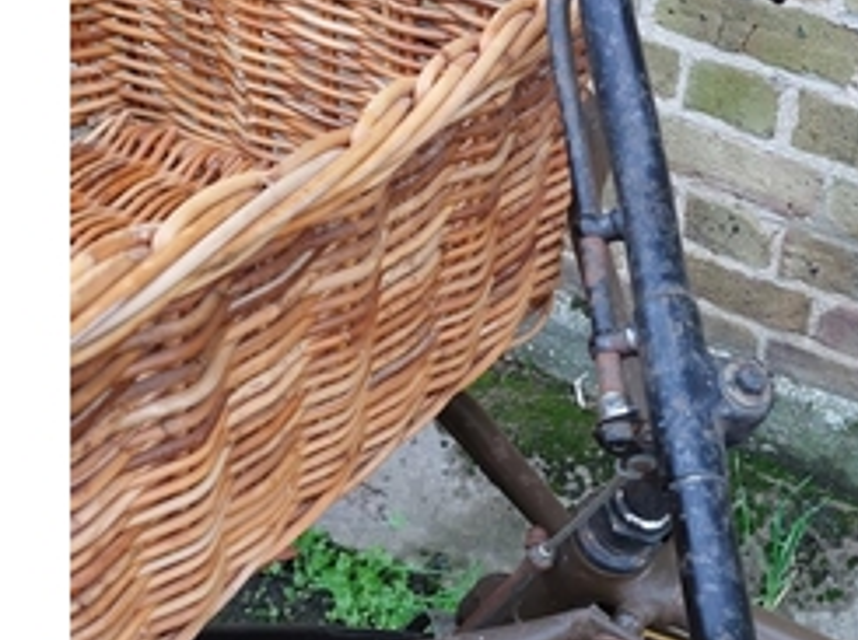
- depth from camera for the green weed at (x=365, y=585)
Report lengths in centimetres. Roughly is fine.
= 184
